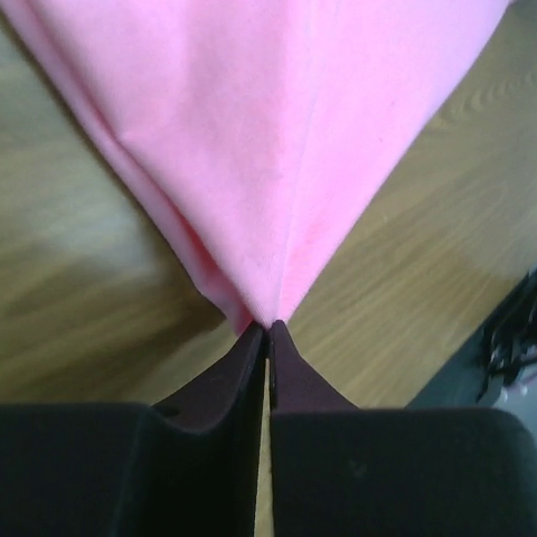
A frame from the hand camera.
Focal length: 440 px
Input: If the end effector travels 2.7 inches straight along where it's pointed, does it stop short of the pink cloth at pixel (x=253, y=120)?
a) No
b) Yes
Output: a
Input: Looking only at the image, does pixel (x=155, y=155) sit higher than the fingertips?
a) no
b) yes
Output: b
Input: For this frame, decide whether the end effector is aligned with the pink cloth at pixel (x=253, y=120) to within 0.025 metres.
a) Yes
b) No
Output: b
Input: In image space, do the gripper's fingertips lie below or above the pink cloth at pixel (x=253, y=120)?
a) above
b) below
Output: b
